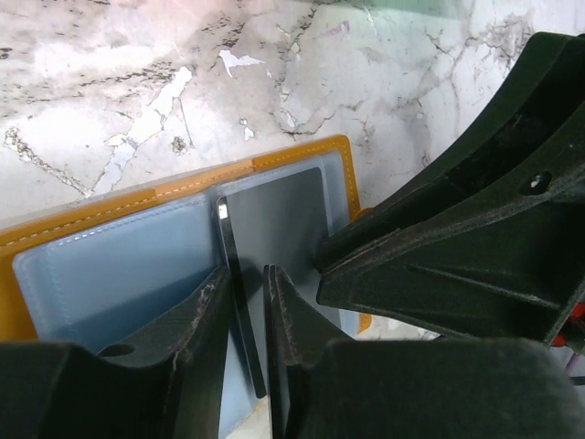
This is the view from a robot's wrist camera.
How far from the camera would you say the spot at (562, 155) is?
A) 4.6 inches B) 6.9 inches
A
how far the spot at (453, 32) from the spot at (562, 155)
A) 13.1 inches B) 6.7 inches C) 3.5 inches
B
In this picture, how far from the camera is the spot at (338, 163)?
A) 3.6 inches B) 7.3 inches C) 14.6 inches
B
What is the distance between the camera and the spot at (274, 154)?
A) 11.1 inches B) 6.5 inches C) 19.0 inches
B
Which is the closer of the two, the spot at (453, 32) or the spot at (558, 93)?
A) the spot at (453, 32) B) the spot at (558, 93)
B
